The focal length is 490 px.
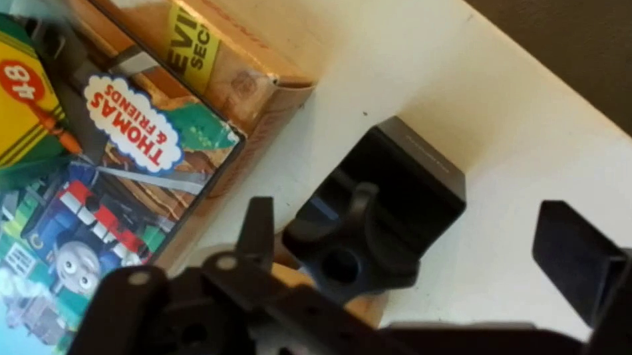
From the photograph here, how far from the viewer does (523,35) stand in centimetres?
118.7

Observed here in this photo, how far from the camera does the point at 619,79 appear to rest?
3.771 ft

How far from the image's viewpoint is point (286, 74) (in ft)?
0.730

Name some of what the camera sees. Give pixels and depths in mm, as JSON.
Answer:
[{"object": "orange box", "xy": [253, 85], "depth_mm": 212}]

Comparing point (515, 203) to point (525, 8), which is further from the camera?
point (525, 8)

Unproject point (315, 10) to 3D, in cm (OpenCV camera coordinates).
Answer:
(-0.1, -8.6, 24.9)

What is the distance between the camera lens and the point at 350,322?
0.089 m

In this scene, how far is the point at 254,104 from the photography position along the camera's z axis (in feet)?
0.701

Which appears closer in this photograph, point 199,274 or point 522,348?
point 522,348

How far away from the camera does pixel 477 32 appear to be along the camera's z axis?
0.230m

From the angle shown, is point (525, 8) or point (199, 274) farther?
point (525, 8)

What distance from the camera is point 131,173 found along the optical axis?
227mm

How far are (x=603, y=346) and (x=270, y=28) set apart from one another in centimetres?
21.8

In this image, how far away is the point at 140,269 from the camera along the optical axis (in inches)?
4.26

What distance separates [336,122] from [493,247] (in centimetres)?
10.2

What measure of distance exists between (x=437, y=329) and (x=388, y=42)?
0.574 ft

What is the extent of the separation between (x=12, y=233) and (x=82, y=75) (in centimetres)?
9.6

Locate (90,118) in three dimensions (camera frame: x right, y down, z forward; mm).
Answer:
(-106, -28, 228)
